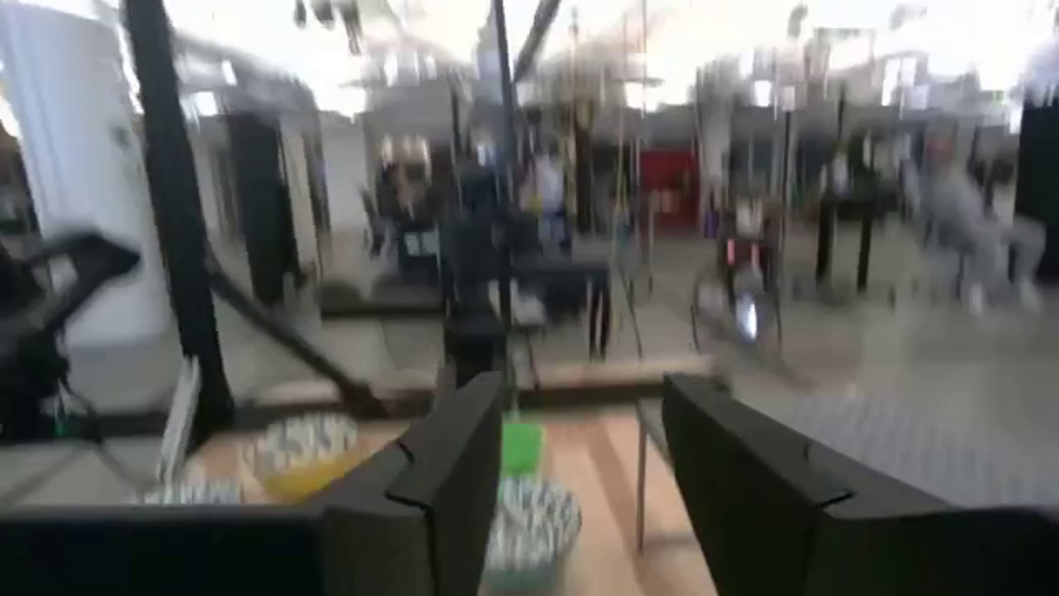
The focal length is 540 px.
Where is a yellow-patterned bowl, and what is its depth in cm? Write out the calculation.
Pixel: (303, 452)
Edge pixels: (258, 482), (351, 420)
Apparent span = sqrt((351 - 258)^2 + (482 - 420)^2) = 112 px
Physical span: about 11.4 cm
Depth = focal length * physical span / apparent span = 540 * 11.4 / 112 = 55.0 cm
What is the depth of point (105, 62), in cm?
285.9
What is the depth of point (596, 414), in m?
0.758
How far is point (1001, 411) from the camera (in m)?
2.276
